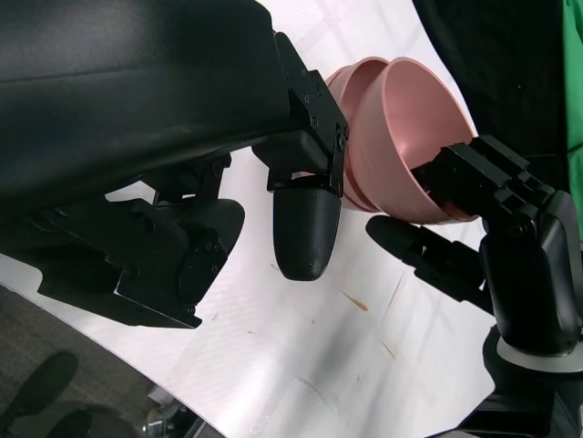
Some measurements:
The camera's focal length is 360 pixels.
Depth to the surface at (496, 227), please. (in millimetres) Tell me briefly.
Estimated at 196 mm.
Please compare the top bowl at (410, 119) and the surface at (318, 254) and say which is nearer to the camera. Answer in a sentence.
Pretty sure it's the surface at (318, 254).
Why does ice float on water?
Ice is less dense than liquid water.
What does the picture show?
Black robot hands are at a set of nested pink bowls over a white tabletop.
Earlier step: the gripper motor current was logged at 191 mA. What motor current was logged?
191 mA
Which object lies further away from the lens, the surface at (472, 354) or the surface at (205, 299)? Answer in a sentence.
The surface at (472, 354) is the farther one.
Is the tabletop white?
Yes, it is.
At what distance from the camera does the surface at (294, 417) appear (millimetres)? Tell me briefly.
Around 307 mm.
